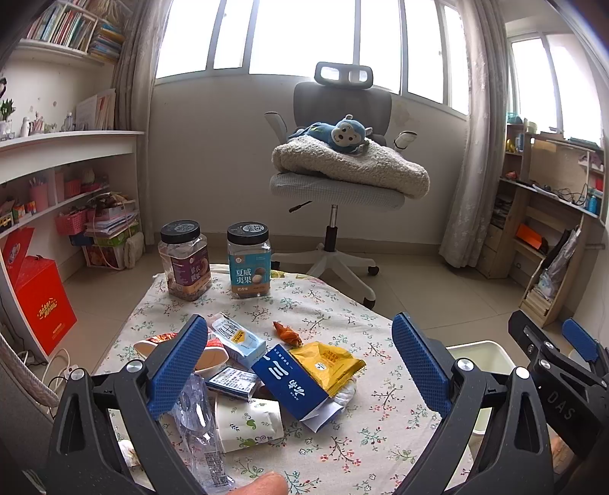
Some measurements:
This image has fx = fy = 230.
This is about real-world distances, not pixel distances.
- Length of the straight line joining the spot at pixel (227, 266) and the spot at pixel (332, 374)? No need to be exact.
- About 43 centimetres.
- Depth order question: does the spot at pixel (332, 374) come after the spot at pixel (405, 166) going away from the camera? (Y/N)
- N.
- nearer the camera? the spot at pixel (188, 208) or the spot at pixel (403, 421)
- The spot at pixel (403, 421).
